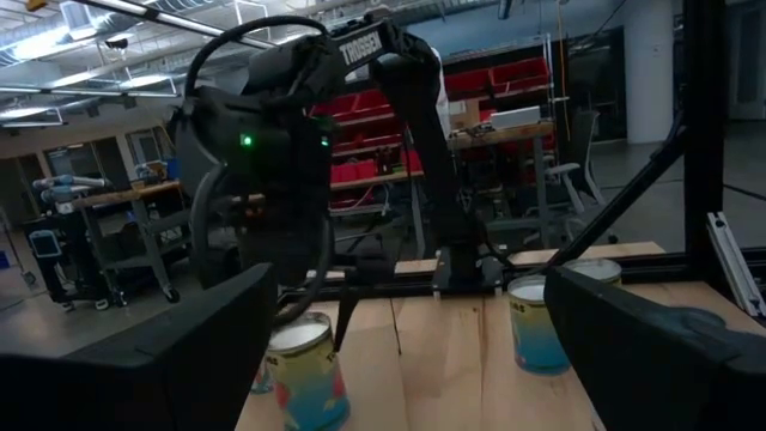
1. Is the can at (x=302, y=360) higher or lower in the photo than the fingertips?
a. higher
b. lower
b.
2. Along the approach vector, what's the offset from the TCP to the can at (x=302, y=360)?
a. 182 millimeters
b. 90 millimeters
a.
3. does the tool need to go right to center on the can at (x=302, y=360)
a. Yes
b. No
b.
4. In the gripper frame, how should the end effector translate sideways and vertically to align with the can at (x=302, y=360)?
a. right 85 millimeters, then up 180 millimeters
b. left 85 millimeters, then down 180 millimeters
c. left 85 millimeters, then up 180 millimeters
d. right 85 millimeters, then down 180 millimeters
b.
